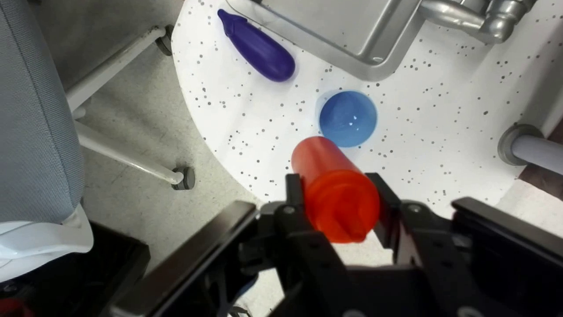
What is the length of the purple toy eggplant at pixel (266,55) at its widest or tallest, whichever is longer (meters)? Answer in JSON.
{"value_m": 0.078}

